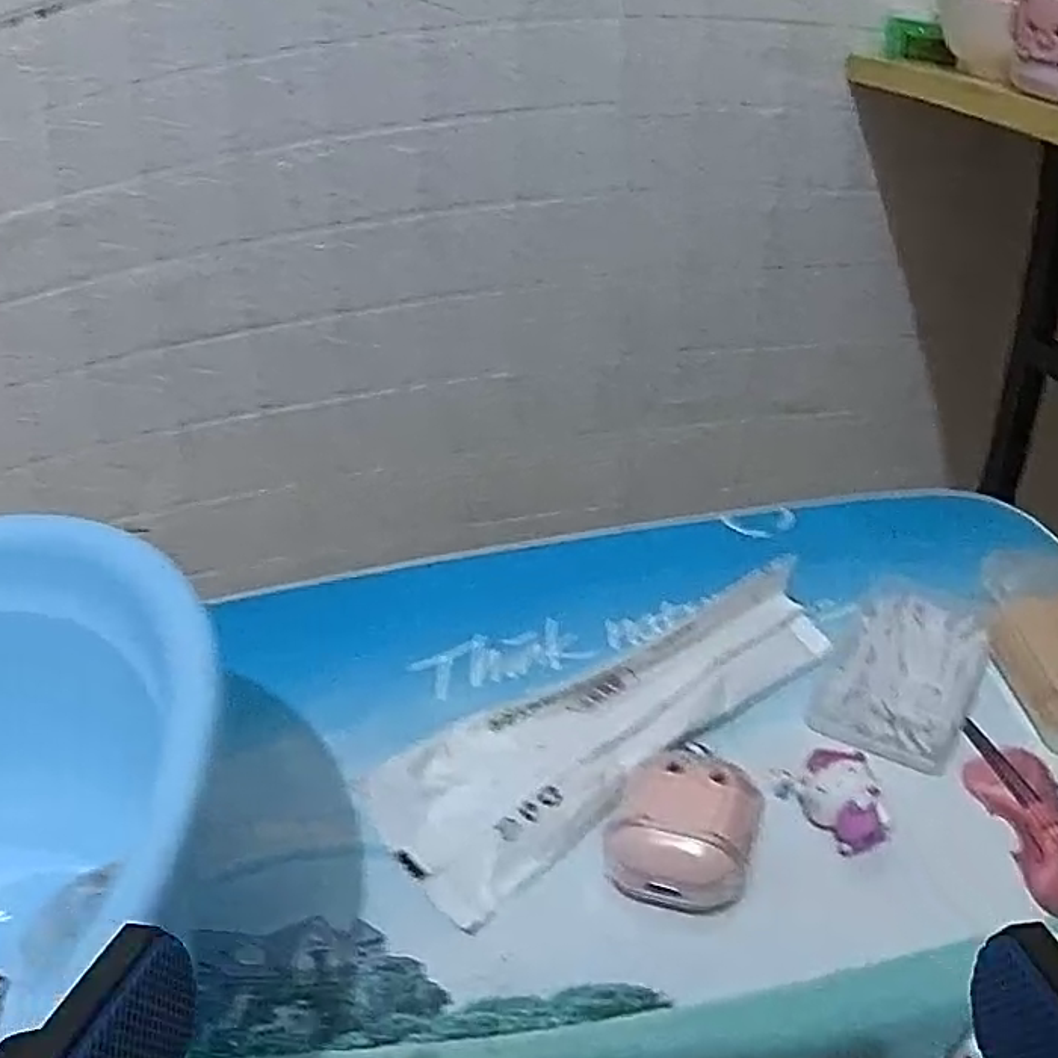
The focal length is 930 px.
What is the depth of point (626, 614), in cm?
37.5
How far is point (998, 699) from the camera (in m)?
0.328
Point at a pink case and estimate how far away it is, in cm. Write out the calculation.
Location: (689, 813)
Edges: (662, 906), (700, 752)
Size in the image = √((700 − 662)² + (906 − 752)²) = 159 px
Physical size ≈ 4.6 cm
Distance from the camera = focal length × physical size ÷ size in the image = 930 × 4.6 ÷ 159 = 26.9 cm
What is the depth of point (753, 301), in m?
0.795
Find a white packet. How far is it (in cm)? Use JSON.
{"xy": [488, 800], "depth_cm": 27.0}
